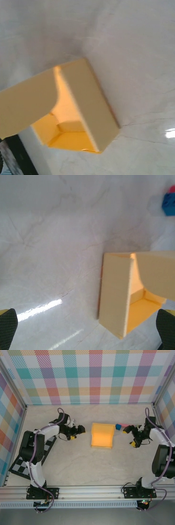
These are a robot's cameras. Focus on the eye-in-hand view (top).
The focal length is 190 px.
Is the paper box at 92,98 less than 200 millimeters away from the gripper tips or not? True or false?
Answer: true
